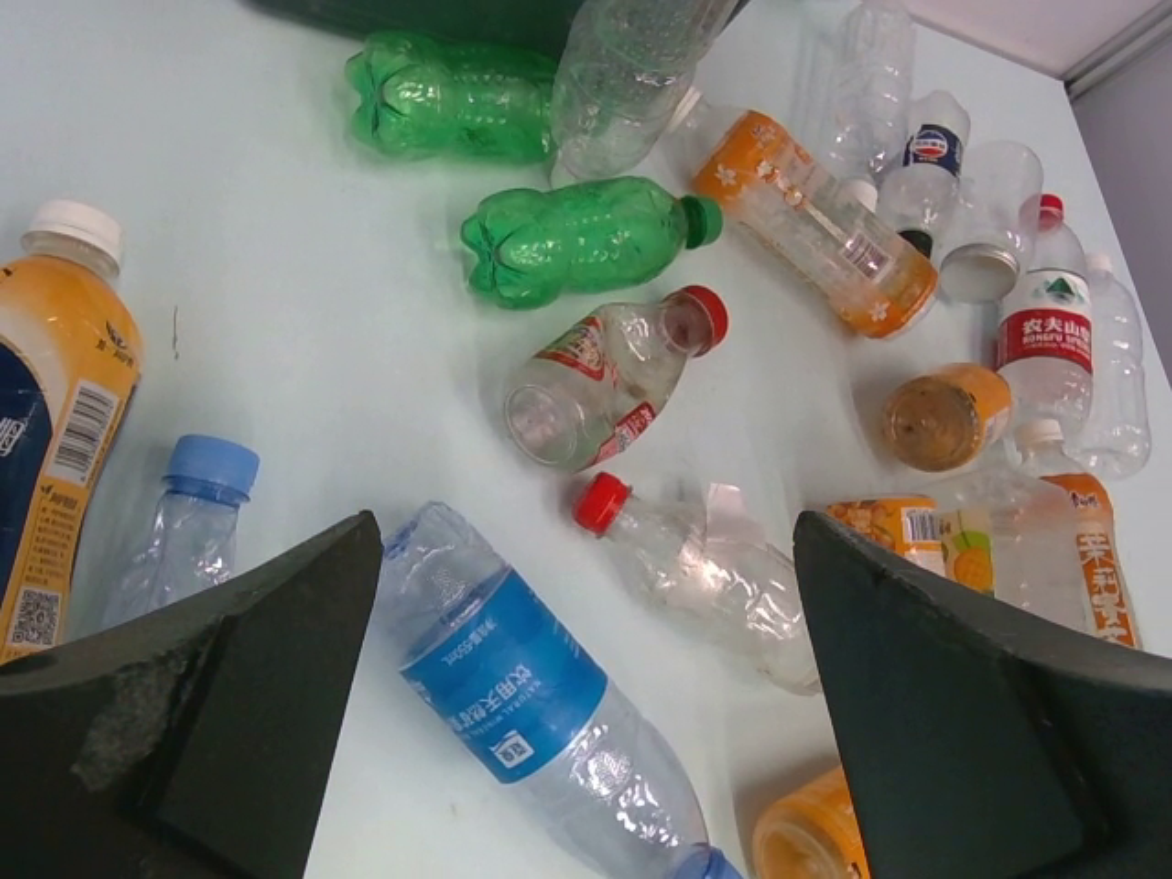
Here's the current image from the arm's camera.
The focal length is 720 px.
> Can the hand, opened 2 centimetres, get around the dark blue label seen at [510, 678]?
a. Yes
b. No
b. No
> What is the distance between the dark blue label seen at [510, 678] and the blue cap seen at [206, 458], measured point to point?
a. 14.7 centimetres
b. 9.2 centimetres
a. 14.7 centimetres
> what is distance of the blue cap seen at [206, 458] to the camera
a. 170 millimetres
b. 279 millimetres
b. 279 millimetres
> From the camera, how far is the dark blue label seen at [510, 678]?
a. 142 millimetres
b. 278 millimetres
b. 278 millimetres
